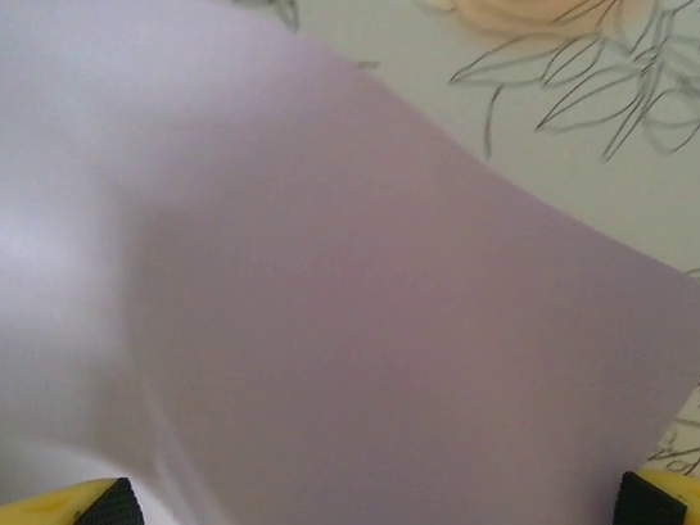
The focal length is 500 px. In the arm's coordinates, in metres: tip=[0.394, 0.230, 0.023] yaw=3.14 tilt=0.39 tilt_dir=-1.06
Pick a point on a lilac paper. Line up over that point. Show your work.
Lilac paper: pixel (410, 371)
Going straight down, the gripper lands at: (386, 478)
Offset right in the image ≈ 0.005 m
Offset up in the image ≈ 0.022 m
Image right, in the arm's axes = (cos(yaw), sin(yaw)) = (cos(3.14), sin(3.14)) = (-1.000, 0.002)
Image up, in the arm's axes = (-sin(yaw), cos(yaw)) = (-0.002, -1.000)
Move = offset right × image right + offset up × image up = 0.005 × (-1.000, 0.002) + 0.022 × (-0.002, -1.000) = (-0.005, -0.022) m
New position = tip + move = (0.394, 0.230) + (-0.005, -0.022) = (0.389, 0.208) m
Distance to move = √((-0.005)² + (-0.022)²) = 0.023 m
Already lined up (within 0.02 m)? 0.023 ≥ 0.02, so no
